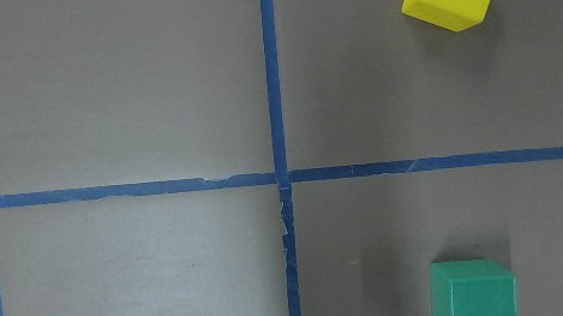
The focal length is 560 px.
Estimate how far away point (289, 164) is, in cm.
44.2
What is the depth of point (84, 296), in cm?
44.9
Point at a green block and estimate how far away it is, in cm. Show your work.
Position in the image: (473, 291)
Opposite edges: (432, 303), (516, 300)
Apparent size = √((516 − 432)² + (303 − 300)²) = 84 px
True size ≈ 6.2 cm
Distance from the camera = focal length × true size ÷ apparent size = 560 × 6.2 ÷ 84 = 41.3 cm
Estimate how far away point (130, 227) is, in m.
0.445
